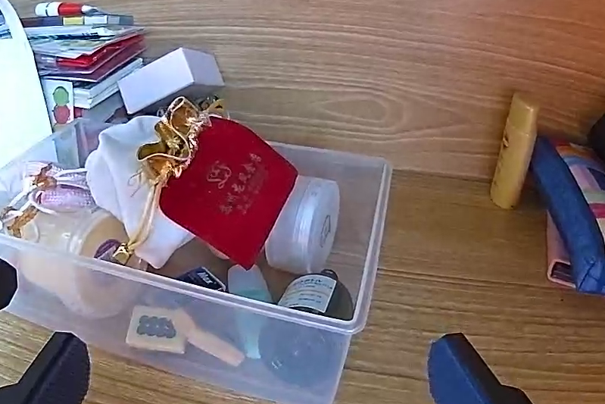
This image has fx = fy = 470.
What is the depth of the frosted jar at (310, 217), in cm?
29.0
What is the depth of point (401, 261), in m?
0.33
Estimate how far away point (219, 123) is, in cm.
26.7
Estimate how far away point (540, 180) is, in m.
0.34
